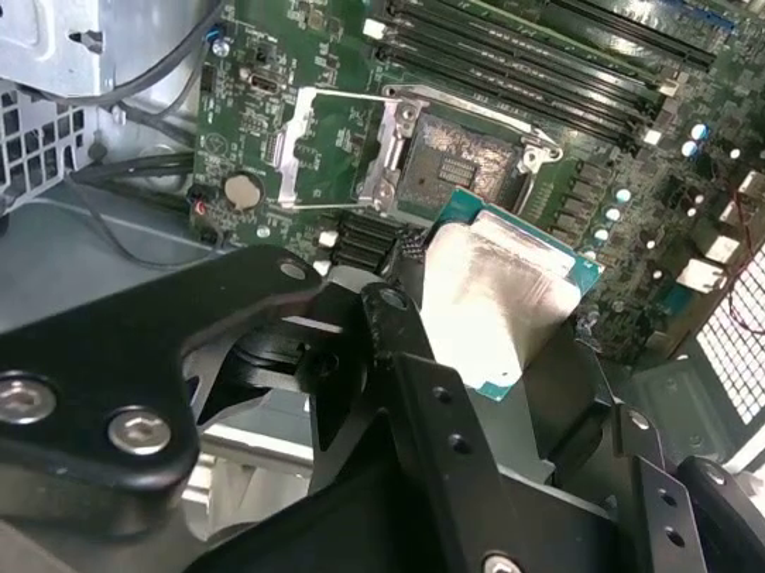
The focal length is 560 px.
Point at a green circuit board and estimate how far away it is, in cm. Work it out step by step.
Location: (685, 64)
Endpoints: (229, 44), (724, 197)
Span in pixels = √((724 − 229)² + (197 − 44)²) = 518 px
Physical span ≈ 27.8 cm
Distance from the camera = focal length × physical span ÷ span in pixels = 560 × 27.8 ÷ 518 = 30.1 cm
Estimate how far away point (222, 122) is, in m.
0.303
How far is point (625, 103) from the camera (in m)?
0.289
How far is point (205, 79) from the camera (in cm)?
28.7
